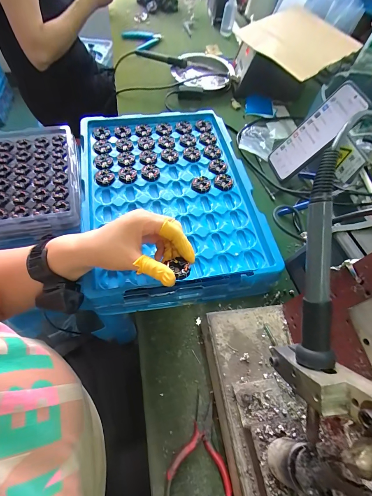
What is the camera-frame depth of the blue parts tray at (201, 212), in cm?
42.1
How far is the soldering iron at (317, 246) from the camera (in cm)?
15.7
